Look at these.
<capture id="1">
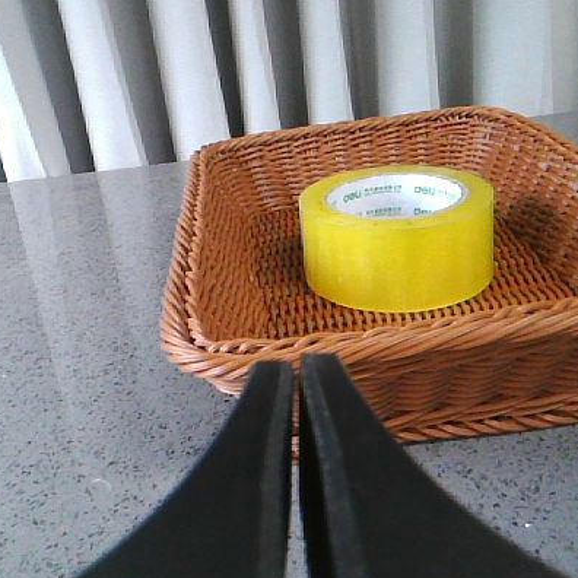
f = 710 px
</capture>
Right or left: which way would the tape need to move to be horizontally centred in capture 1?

left

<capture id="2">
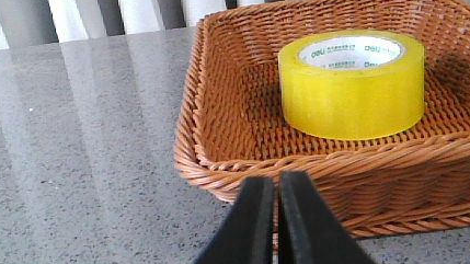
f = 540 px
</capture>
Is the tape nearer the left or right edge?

right

